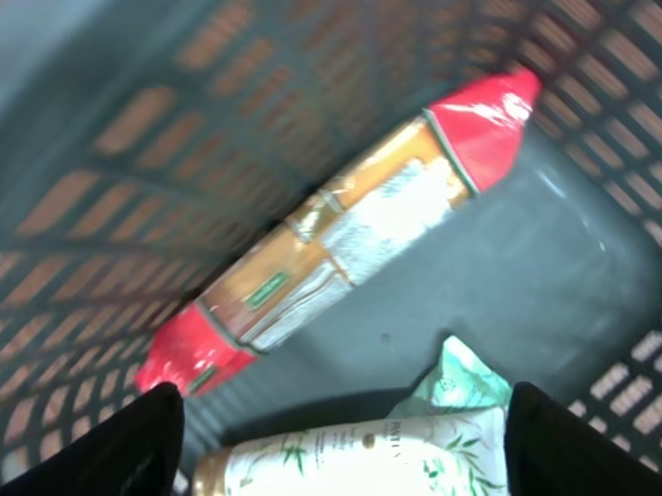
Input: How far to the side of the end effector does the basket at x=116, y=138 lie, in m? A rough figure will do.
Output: That's 0.07 m left.
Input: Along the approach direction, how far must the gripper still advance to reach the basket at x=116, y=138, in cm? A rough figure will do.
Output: About 7 cm, forward only.
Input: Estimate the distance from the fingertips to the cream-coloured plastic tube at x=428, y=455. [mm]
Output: Roughly 200 mm.
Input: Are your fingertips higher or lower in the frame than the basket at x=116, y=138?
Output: The fingertips are lower in the frame.
